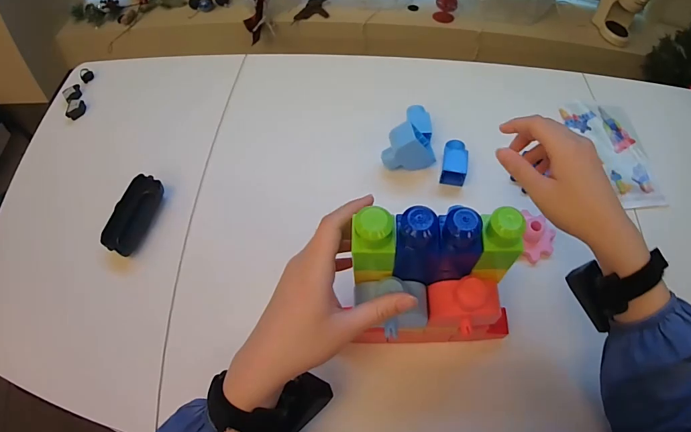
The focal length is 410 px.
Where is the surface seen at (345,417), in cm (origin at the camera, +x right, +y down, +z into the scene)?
(-0.7, 21.0, 39.5)

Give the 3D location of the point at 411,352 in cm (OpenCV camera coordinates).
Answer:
(6.4, 14.4, 41.4)

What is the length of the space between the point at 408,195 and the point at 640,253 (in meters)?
0.297

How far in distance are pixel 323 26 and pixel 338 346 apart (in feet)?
3.909

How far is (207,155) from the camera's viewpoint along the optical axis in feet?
1.800

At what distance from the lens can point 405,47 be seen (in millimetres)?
1256

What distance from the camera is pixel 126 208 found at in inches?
18.84

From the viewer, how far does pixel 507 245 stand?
28.9 cm

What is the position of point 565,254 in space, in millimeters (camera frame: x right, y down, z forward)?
(262, 53, 449)

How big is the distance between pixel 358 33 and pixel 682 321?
4.033 ft

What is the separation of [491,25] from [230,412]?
134.6 centimetres

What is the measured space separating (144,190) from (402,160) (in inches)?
13.22

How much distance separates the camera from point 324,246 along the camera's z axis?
29.7 cm

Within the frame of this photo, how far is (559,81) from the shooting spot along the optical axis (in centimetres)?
57.7

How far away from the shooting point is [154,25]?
4.036ft

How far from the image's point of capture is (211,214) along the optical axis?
508 millimetres

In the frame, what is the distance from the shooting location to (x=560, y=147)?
300 millimetres
